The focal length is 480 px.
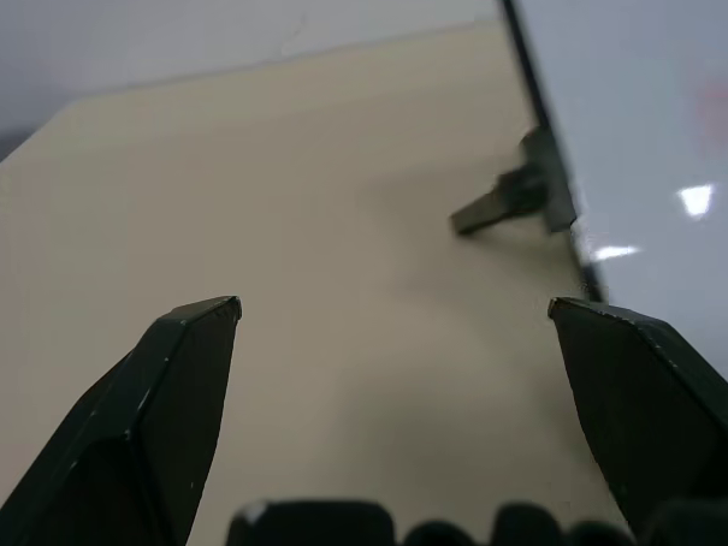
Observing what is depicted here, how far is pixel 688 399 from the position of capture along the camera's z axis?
65mm

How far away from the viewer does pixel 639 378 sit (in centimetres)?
7.4

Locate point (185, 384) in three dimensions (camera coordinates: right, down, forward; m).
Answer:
(-0.027, 0.017, 0.071)

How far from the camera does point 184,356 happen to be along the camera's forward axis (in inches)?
2.81

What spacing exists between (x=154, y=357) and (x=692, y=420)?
0.247 ft

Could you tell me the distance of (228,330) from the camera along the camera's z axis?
3.77 inches

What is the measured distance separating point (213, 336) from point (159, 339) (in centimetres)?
1.4

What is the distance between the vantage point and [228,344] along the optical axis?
0.313 ft

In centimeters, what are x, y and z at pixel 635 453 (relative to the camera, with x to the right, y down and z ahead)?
(4.3, 2.9, 7.5)

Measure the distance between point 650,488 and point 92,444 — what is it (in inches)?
3.11

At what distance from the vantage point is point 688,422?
0.07 m

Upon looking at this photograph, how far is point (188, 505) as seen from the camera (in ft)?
0.24

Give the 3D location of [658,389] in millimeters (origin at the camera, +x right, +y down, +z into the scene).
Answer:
(44, 17, 70)

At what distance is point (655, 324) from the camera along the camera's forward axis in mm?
79

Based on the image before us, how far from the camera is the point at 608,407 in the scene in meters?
0.08

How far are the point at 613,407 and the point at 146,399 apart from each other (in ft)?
0.24
